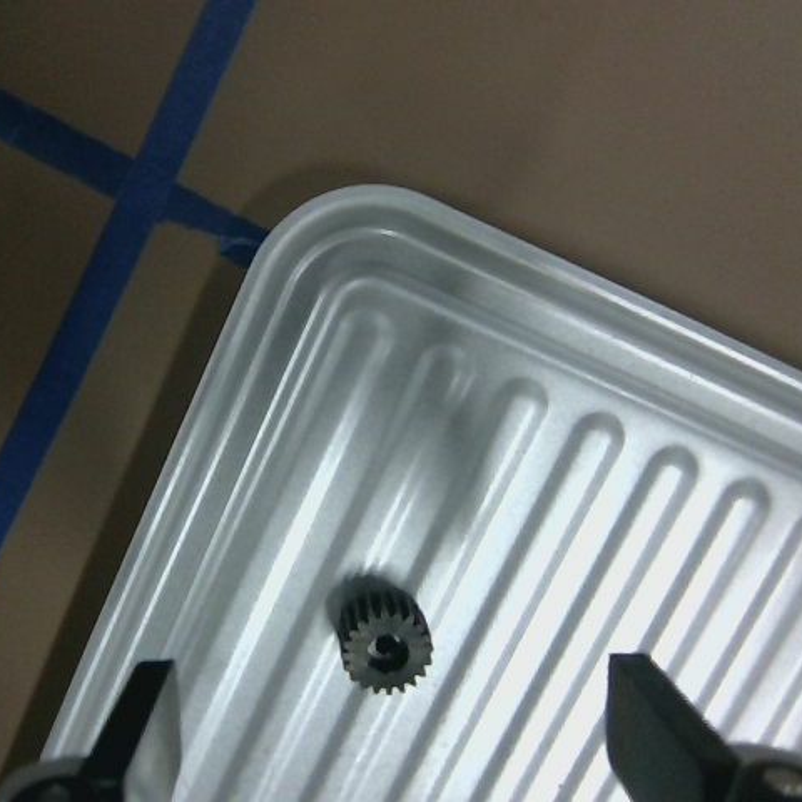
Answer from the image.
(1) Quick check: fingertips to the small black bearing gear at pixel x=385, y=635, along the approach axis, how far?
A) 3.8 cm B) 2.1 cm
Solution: B) 2.1 cm
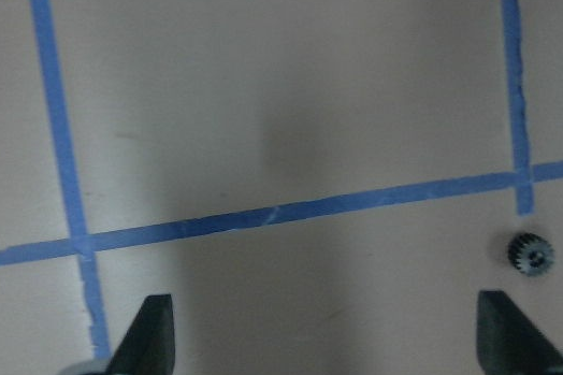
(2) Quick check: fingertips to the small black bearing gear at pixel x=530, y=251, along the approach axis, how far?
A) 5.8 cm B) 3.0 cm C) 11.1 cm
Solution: C) 11.1 cm
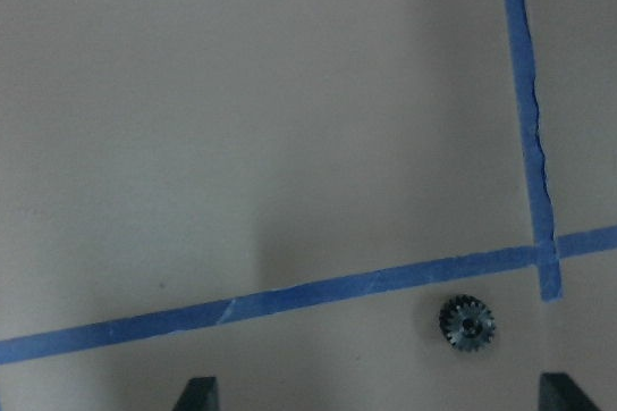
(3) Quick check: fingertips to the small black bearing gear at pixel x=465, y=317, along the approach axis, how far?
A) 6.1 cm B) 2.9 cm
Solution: A) 6.1 cm
